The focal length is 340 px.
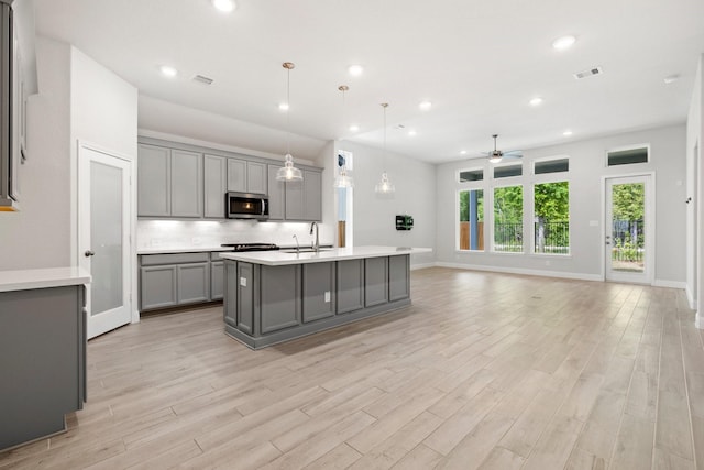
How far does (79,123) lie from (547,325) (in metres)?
5.78

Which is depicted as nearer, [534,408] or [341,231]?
[534,408]

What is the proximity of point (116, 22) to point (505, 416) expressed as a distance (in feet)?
14.9

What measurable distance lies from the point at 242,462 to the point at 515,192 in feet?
29.8

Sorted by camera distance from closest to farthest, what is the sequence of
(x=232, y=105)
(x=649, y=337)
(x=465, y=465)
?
(x=465, y=465), (x=649, y=337), (x=232, y=105)

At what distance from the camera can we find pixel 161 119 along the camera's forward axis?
5.20 metres

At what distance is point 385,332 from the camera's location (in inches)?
152

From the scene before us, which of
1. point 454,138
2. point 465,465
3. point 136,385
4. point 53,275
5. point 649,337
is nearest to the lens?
point 465,465

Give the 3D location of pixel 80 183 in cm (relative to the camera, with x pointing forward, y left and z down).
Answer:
(354, 285, -54)

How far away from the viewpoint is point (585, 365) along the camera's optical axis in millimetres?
2943

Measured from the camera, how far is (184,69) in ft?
13.1

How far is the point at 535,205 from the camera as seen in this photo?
8.61m

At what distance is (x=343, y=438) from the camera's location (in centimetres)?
193

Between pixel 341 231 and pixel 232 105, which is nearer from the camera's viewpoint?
pixel 232 105

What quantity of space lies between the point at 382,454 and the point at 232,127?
557 cm

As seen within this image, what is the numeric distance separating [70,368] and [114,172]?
284cm

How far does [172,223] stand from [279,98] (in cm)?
268

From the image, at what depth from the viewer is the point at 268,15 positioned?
9.93 ft

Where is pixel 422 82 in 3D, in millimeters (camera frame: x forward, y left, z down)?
(4418, -931, -2006)

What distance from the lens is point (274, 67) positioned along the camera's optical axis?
13.0ft

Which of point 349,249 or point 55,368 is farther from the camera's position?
point 349,249

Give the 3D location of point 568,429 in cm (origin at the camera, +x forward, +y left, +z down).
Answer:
(201, -129, 116)

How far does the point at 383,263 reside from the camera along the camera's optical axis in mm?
4762
